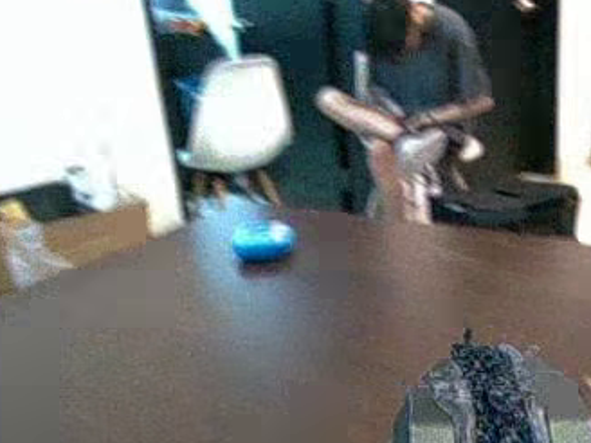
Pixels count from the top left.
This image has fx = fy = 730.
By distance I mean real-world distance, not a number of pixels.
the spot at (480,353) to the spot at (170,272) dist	0.793 m
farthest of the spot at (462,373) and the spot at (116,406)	the spot at (116,406)
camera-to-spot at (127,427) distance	0.523 m
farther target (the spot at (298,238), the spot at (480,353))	the spot at (298,238)
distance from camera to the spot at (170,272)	0.872 m
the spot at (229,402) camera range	0.538 m
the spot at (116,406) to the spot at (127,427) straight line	0.039 m
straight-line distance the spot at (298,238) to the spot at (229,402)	0.414 m
